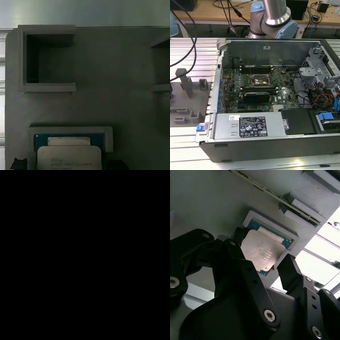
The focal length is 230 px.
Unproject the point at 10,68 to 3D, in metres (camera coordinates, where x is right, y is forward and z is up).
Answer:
(-0.055, 0.161, 0.012)

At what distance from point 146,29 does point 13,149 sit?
0.13m

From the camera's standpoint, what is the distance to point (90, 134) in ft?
0.51

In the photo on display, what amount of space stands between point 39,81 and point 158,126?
0.308ft

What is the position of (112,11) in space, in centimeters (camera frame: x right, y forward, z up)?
(2.1, 17.7, 5.6)

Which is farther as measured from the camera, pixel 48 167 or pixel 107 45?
pixel 107 45

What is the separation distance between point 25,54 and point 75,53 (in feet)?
0.17

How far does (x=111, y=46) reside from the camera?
0.17 metres

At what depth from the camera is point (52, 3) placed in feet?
0.56

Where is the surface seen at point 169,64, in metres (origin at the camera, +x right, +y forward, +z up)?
(0.062, 0.177, 0.015)

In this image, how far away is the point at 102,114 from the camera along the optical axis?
170 millimetres

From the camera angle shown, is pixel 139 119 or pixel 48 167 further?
pixel 139 119

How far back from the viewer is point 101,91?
0.17 metres

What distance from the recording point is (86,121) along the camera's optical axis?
6.60 inches

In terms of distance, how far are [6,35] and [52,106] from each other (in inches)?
2.53

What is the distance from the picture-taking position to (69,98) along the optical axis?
0.545ft

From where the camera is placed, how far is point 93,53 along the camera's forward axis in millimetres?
169

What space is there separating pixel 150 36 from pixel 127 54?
0.073ft

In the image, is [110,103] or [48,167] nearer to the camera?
[48,167]

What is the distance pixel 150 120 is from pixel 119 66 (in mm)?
46

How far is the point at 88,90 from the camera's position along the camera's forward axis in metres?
0.17
